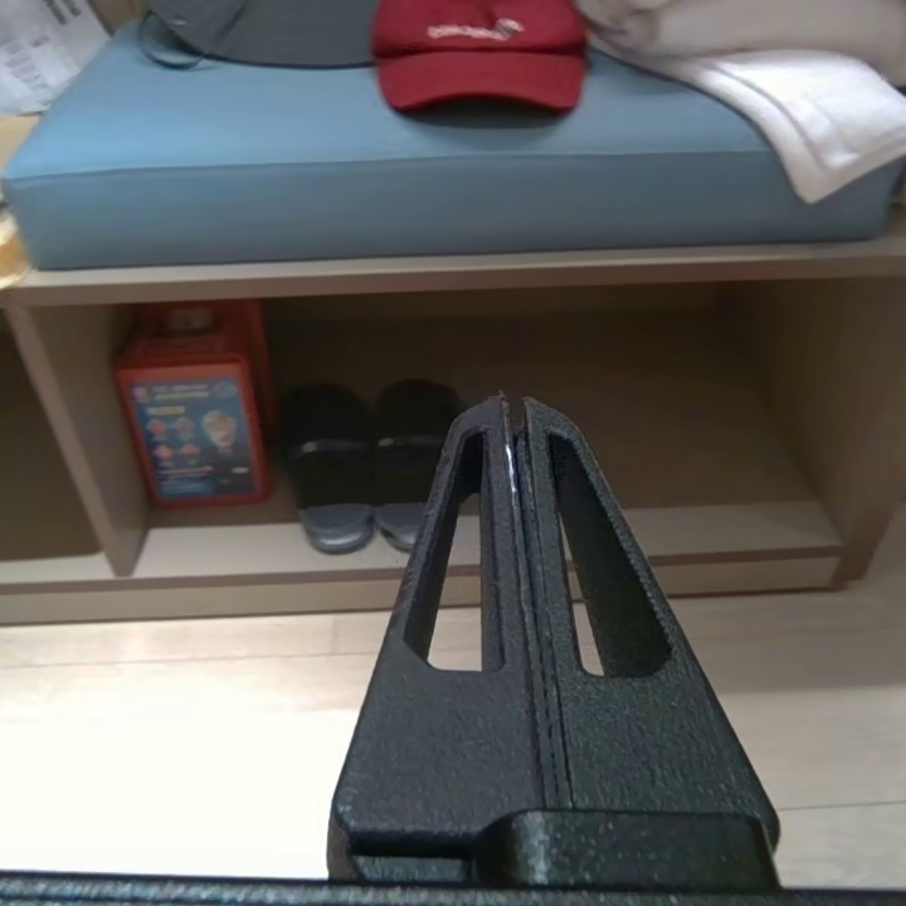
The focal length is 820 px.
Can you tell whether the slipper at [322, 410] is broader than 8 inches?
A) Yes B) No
B
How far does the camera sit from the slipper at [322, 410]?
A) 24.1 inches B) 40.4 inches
B
